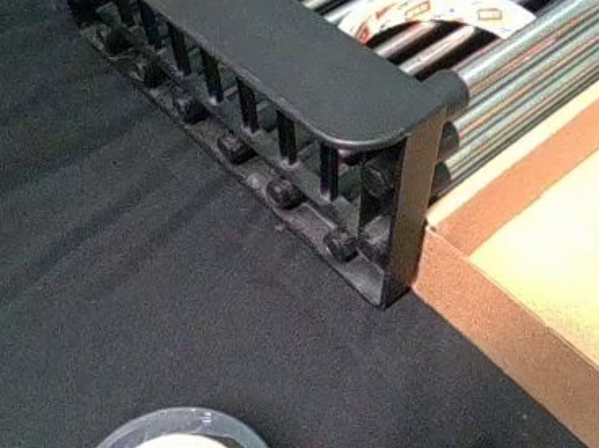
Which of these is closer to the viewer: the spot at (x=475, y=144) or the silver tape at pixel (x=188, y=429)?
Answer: the silver tape at pixel (x=188, y=429)
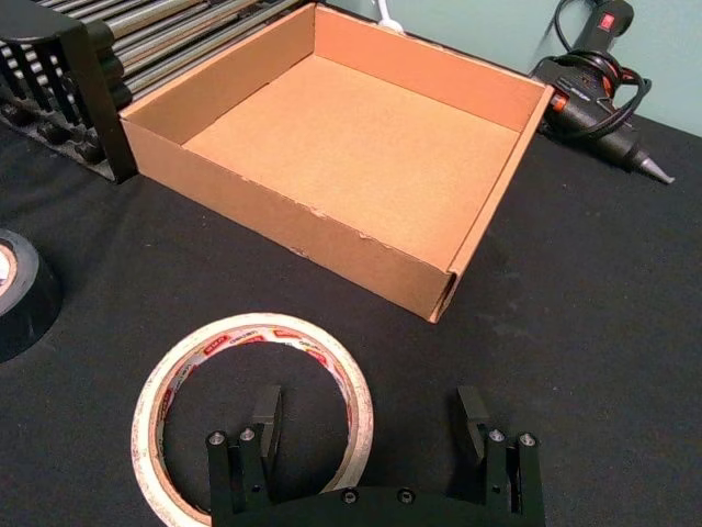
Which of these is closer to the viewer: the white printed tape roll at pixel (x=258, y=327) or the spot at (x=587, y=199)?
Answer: the white printed tape roll at pixel (x=258, y=327)
